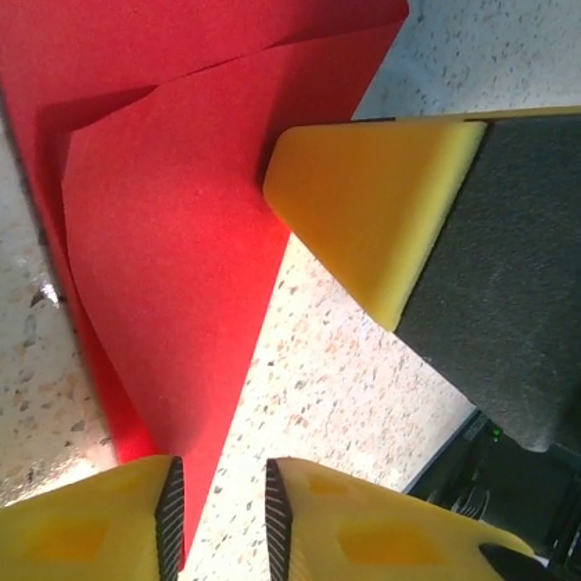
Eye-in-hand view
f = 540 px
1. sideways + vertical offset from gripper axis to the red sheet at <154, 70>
11 millimeters left, then 64 millimeters up
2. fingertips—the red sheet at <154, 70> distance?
69 millimeters
